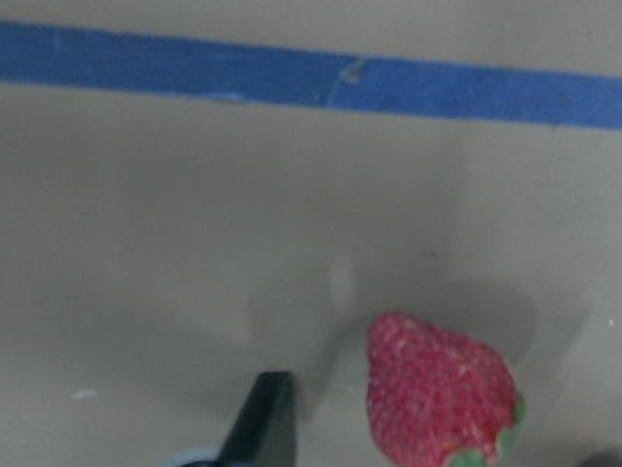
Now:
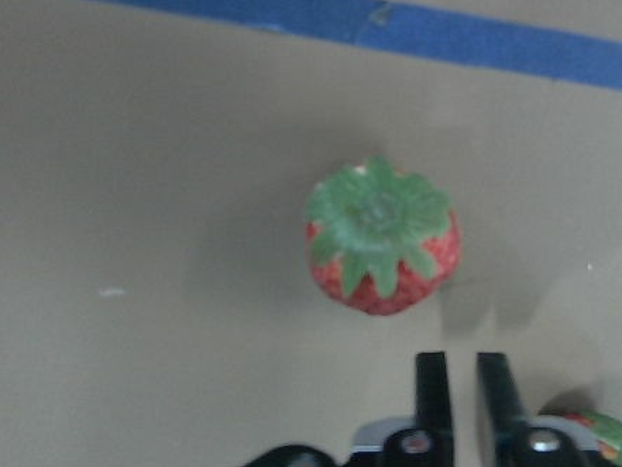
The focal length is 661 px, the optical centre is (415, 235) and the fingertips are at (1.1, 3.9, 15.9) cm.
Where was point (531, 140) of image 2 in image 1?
[535, 193]
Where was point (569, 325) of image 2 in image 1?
[594, 385]
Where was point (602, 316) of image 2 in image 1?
out of view
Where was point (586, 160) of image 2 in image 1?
[599, 209]
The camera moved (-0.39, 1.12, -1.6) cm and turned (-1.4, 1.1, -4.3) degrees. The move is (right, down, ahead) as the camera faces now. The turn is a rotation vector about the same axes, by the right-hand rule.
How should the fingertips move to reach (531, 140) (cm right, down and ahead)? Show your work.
In image 1: (535, 193)
Lens distortion: small
Corrected for the turn = (535, 193) rotated by (1.4, -1.1, 4.3) degrees = (526, 186)
Shift in y = 186 − 140 = 46 px
Pixels from centre = 186 − 235 = -49 px
Depth = (focal length × move down − pixels from centre × move ahead) / shift = (661 × 1.12 − (-49) × (-1.6)) / 46 = (740.32 − 78.4) / 46 = 661.92 / 46 = 14.4 cm
Right of the camera = (x − centre x) × depth / focal length = (531 − 415) × 14.4 / 661 = 2.5 cm
Down from the camera = (y − centre y) × depth / focal length = (140 − 235) × 14.4 / 661 = -2.1 cm
From the fingertips = (right, down, depth) − fingertips = (2.5, -2.1, 14.4) − (1.1, 3.9, 15.9) = (1.4, -6.0, -1.5) cm
If I closed now, would that point be between the fingertips? no
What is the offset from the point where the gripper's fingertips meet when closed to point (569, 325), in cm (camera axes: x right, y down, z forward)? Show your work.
In image 1: (594, 385)
Lens distortion: small
Corrected for the turn = (594, 385) rotated by (1.4, -1.1, 4.3) degrees = (569, 380)
Shift in y = 380 − 325 = 55 px
Pixels from centre = 380 − 235 = 145 px
Depth = (focal length × move down − pixels from centre × move ahead) / shift = (661 × 1.12 − 145 × (-1.6)) / 55 = (740.32 − (-232)) / 55 = 972.32 / 55 = 17.7 cm
Right of the camera = (x − centre x) × depth / focal length = (569 − 415) × 17.7 / 661 = 4.1 cm
Down from the camera = (y − centre y) × depth / focal length = (325 − 235) × 17.7 / 661 = 2.4 cm
From the fingertips = (right, down, depth) − fingertips = (4.1, 2.4, 17.7) − (1.1, 3.9, 15.9) = (3.0, -1.5, 1.8) cm
If I closed now, would that point be between the fingertips? no
